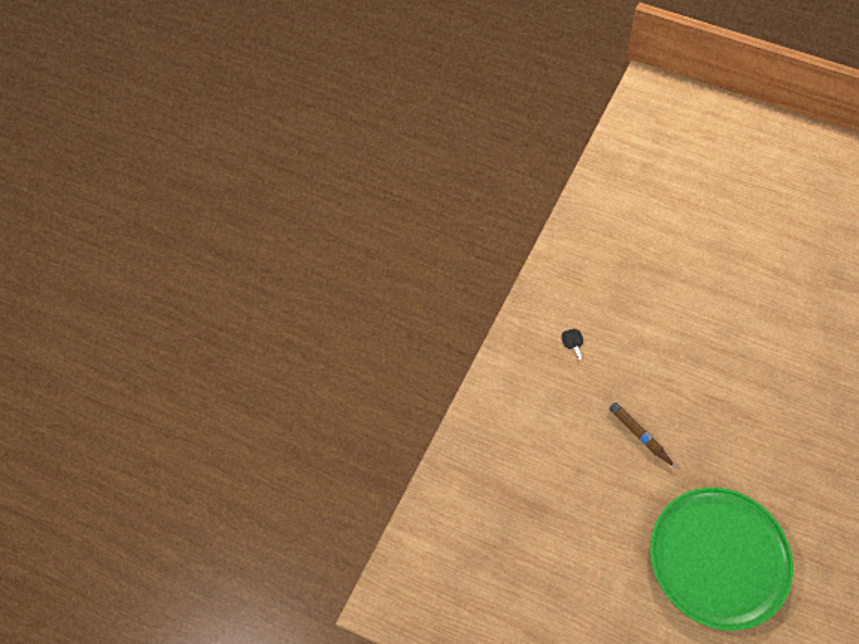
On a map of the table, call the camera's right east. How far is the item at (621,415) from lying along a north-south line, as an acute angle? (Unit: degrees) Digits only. 35
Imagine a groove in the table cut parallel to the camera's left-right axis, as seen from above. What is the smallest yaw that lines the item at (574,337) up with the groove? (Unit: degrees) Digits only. 77
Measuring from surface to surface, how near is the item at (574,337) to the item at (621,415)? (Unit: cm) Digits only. 7.8
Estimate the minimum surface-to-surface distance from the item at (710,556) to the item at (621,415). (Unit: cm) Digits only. 3.2
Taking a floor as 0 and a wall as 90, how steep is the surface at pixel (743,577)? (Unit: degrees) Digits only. 0
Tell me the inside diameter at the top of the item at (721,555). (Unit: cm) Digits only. 16.1
